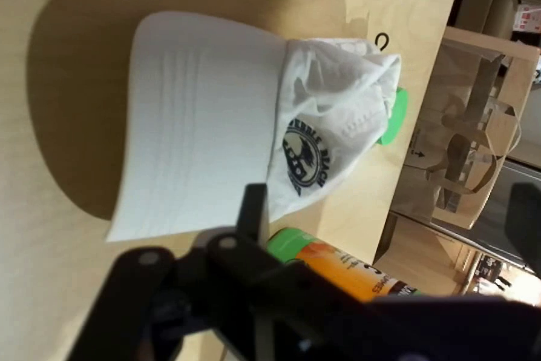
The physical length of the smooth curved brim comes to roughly 10.7 cm.
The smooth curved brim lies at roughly 19.7 cm from the camera.
